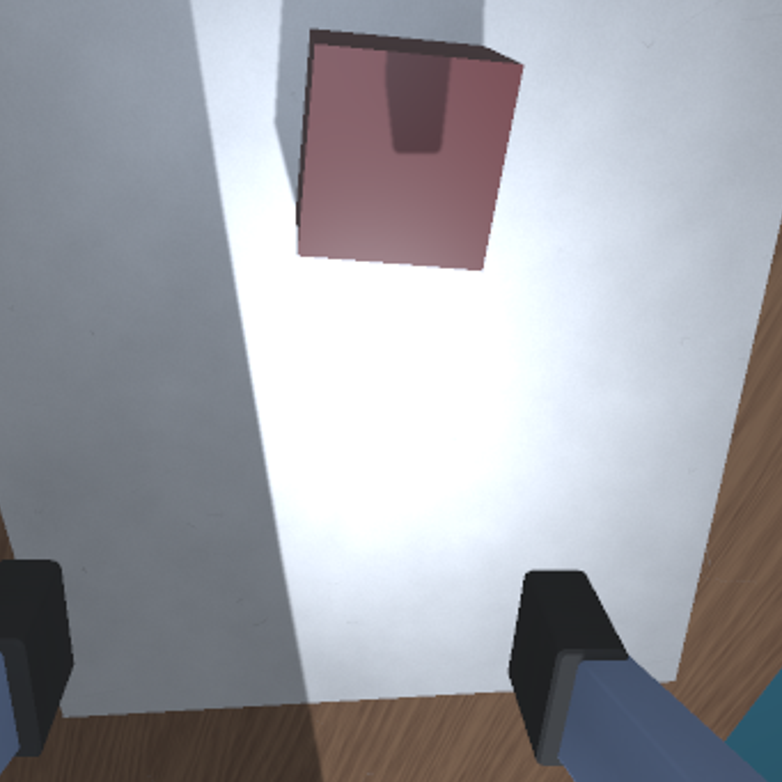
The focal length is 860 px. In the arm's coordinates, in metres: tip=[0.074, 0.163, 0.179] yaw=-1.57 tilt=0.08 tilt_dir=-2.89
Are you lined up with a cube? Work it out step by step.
Cube: at (402, 150)
Going straight down, the gripper lands at: (290, 288)
Gap right in the picture: about 0.024 m
Gap up in the picture: about 0.046 m
Picture right, in the arm's axes = (cos(yaw), sin(yaw)) = (cos(-1.57), sin(-1.57)) = (0.001, -1.000)
Picture up, in the arm's axes = (-sin(yaw), cos(yaw)) = (1.000, 0.001)
Move = gap right * picture right + gap up * picture up = 0.024 * (0.001, -1.000) + 0.046 * (1.000, 0.001) = (0.046, -0.024) m
Goal = tip + move = (0.074, 0.163) + (0.046, -0.024) = (0.120, 0.139) m
Length of the move = sqrt(0.046^2 + (-0.024)^2) = 0.052 m
Lined up (within 0.02 m)? 0.052 >= 0.02, so no
